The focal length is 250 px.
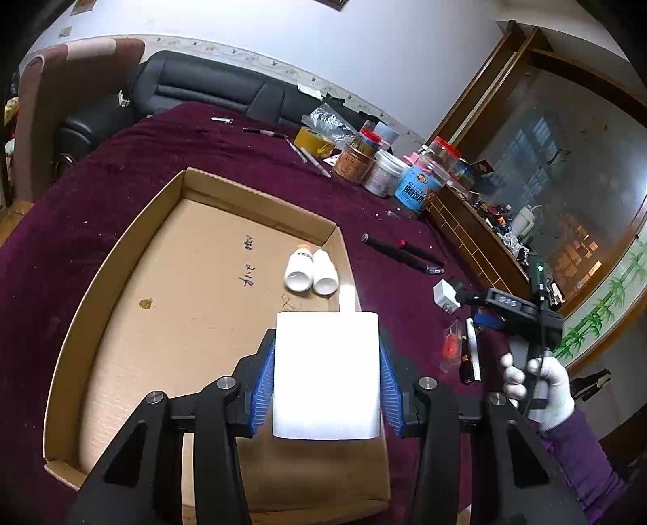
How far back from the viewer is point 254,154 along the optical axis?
1.381 feet

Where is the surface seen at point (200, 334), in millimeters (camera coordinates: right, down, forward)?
(-90, 45, 159)

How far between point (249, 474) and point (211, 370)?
7.5 centimetres

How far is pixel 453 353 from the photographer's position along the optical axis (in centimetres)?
28.4

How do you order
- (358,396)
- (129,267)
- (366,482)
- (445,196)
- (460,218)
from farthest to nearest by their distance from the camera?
(445,196) > (460,218) > (129,267) > (366,482) > (358,396)

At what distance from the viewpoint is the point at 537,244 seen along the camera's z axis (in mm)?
906

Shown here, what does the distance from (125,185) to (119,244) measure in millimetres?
139

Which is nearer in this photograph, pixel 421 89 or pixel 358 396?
pixel 358 396

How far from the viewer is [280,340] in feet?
0.329

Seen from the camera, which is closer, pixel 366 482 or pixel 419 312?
pixel 366 482

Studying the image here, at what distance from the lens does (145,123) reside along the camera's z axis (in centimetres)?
30.0

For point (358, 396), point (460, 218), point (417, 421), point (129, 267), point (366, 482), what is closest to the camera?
point (417, 421)

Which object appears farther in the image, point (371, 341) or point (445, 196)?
point (445, 196)

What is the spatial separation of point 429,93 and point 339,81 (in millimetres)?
708

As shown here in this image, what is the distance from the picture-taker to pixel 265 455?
12.4 cm

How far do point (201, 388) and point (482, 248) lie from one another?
1.261 metres

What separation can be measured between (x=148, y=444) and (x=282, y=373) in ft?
0.198

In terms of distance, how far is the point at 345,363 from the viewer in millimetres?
95

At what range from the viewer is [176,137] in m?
0.324

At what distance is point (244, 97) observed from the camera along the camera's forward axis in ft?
3.578

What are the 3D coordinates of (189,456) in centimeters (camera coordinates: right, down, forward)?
(-7.5, 10.3, 9.4)

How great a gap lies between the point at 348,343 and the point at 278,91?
5.023 ft

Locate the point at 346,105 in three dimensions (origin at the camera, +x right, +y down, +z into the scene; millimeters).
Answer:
(156, -1173, 1454)
